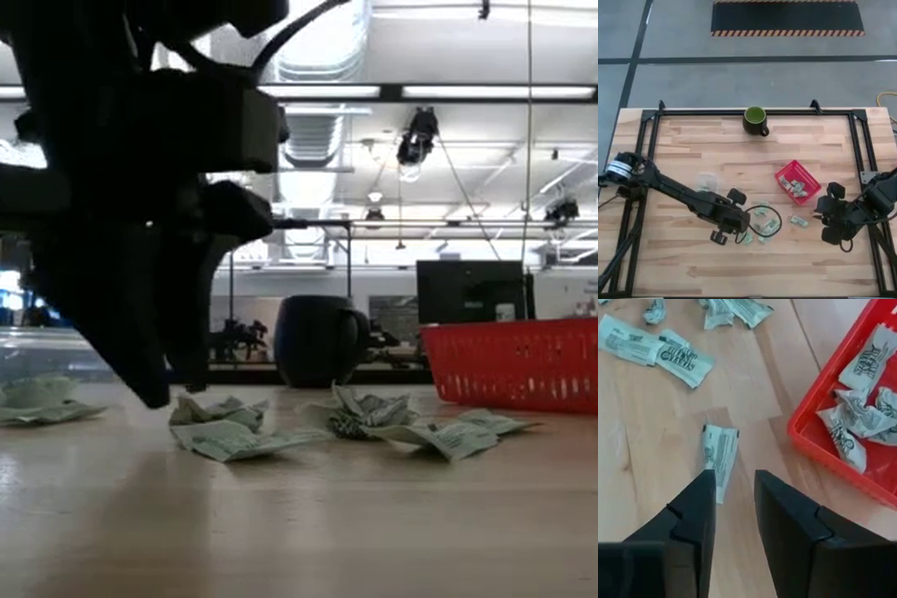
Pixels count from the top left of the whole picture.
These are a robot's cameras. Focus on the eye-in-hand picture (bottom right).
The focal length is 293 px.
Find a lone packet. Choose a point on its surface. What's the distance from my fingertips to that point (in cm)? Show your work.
Where the fingertips would meet: pixel (741, 485), depth ≈ 10.9 cm
Lone packet: pixel (719, 451), depth ≈ 23.4 cm
Forward = object depth - fingertip depth = 23.4 - 10.9 = 12.5 cm
Right of the fingertips ≈ -0.5 cm
Down from the fingertips ≈ -0.6 cm
Straight-line distance = √(forward² + right² + down²) = √(12.5² + (-0.5)² + (-0.6)²) = 12.5 cm
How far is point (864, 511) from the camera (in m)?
0.223
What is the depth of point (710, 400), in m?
0.250
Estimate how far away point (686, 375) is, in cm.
25.3
